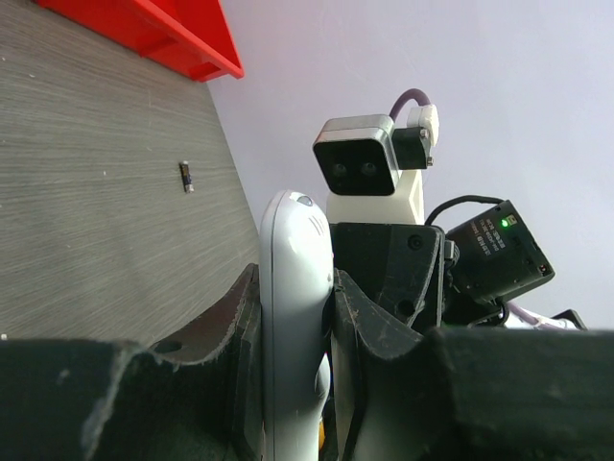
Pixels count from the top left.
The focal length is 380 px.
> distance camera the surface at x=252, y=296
4.4 inches.
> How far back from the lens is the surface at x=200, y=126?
23.3 inches.
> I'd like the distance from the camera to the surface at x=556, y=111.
25.3 inches.
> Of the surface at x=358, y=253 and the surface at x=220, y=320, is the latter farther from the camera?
No.
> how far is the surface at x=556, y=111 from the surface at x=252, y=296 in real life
28.7 inches.
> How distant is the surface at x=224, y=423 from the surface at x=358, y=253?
5.7 inches.
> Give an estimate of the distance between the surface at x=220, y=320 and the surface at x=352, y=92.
26.1 inches.
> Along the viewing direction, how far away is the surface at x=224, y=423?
2.6 inches.
